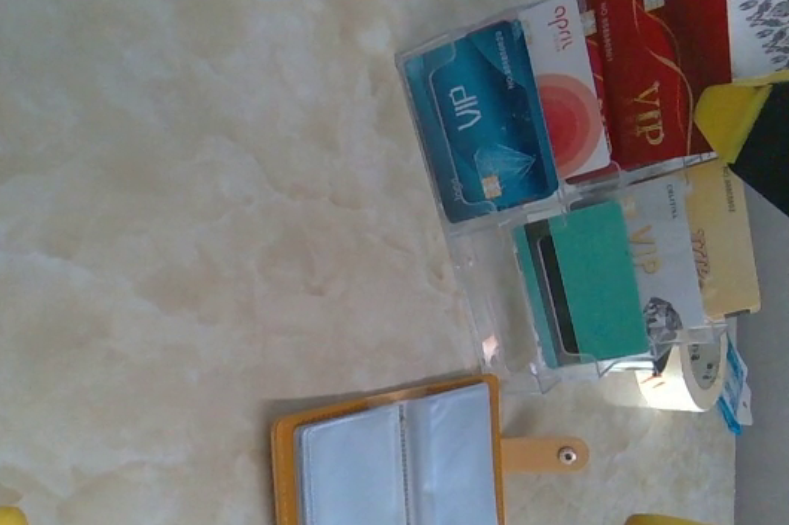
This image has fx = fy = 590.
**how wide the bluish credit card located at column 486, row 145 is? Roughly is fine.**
0.06m

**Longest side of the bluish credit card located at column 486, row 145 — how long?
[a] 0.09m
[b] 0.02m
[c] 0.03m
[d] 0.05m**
[a]

